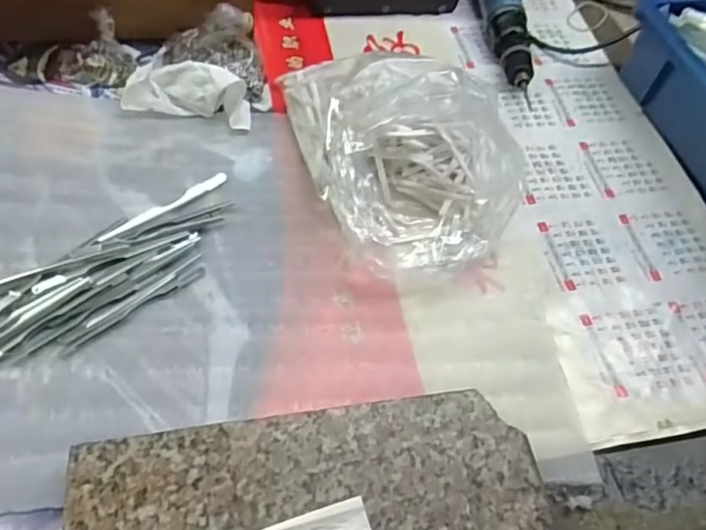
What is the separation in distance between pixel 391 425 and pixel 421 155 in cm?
21.6

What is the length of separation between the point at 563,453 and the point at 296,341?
0.176 metres

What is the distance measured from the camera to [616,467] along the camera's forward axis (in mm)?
354

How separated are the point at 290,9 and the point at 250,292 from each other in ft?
1.078

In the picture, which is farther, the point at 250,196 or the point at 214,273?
the point at 250,196

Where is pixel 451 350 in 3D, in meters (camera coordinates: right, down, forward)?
(0.066, 0.057, 0.384)

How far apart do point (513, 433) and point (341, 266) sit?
15.8cm

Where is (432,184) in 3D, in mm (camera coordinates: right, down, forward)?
(62, -63, 445)

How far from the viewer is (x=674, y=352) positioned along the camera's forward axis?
1.322 ft

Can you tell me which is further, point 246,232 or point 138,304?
point 246,232

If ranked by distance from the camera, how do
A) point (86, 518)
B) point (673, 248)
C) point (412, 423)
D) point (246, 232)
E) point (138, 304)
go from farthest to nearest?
point (673, 248)
point (246, 232)
point (138, 304)
point (412, 423)
point (86, 518)

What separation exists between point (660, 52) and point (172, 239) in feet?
1.441

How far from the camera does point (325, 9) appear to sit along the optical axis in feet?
1.823

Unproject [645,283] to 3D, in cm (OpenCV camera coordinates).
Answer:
(22.1, 1.4, 43.7)

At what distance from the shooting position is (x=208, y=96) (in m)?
0.443

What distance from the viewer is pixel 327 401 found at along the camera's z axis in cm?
34.9

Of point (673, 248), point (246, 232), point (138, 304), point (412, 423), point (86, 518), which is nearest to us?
point (86, 518)

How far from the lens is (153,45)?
0.521m

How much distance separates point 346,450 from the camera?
308 millimetres

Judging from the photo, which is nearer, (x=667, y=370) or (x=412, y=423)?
(x=412, y=423)

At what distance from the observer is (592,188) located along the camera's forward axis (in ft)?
1.593

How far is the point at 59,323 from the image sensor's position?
352 millimetres
